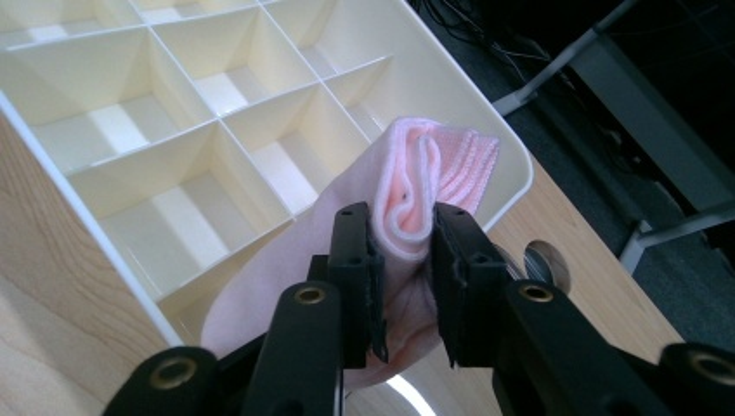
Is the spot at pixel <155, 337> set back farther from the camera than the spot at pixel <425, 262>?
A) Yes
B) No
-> A)
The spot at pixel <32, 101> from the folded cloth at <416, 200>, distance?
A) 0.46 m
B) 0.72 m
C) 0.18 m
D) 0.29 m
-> C)
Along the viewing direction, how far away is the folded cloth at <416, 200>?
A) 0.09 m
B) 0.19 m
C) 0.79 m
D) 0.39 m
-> A)
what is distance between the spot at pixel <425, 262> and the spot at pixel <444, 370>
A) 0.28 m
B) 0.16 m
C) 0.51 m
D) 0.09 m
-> B)
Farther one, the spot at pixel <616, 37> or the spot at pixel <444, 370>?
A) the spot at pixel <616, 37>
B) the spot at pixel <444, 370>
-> A)
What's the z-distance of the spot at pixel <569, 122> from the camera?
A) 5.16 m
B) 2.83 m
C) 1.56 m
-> C)
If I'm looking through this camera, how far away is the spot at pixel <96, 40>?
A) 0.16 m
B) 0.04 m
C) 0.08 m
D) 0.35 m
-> A)
